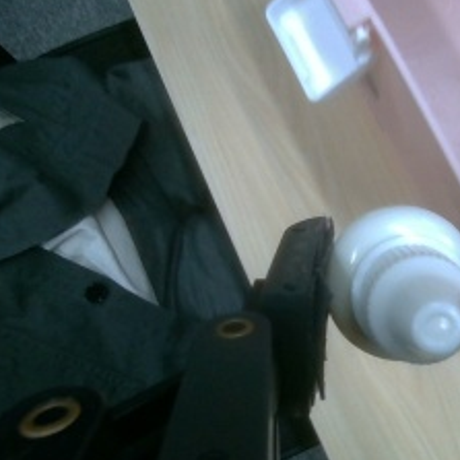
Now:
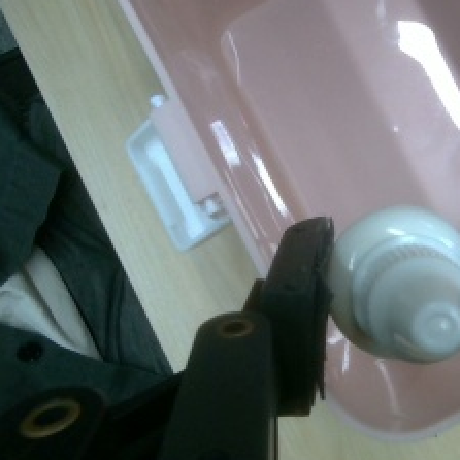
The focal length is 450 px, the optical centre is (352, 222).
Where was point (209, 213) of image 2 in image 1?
[358, 43]
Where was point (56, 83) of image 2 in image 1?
[157, 24]
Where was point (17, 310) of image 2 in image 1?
[87, 251]
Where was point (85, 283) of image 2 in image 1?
[149, 236]
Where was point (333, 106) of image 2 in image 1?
[411, 44]
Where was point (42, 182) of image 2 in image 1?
[122, 131]
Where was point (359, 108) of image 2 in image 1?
[436, 46]
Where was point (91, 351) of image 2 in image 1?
[153, 299]
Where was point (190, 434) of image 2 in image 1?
on the gripper
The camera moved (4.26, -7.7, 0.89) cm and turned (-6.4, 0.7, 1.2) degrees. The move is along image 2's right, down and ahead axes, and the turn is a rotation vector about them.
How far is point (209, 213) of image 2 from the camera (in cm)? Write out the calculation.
In image 1: (358, 43)
Lens distortion: small
Without the rotation = (358, 43) rotated by (6.4, -0.7, -1.2) degrees = (348, -18)
Parallax in y = -18 - 213 = -231 px
Pixels from centre = -18 - 222 = -240 px
Depth = (focal length · move down - pixels from centre · move ahead) / parallax = (450 · (-7.7) - (-240) · 0.89) / (-231) = (-3465 - (-213.6)) / (-231) = -3251.4 / (-231) = 14.1 cm
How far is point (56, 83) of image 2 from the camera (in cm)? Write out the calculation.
In image 1: (157, 24)
Lens distortion: small
Without the rotation = (157, 24) rotated by (6.4, -0.7, -1.2) degrees = (134, -36)
Parallax in y = -36 - 83 = -119 px
Pixels from centre = -36 - 222 = -258 px
Depth = (focal length · move down - pixels from centre · move ahead) / parallax = (450 · (-7.7) - (-258) · 0.89) / (-119) = (-3465 - (-229.62)) / (-119) = -3235.38 / (-119) = 27.2 cm
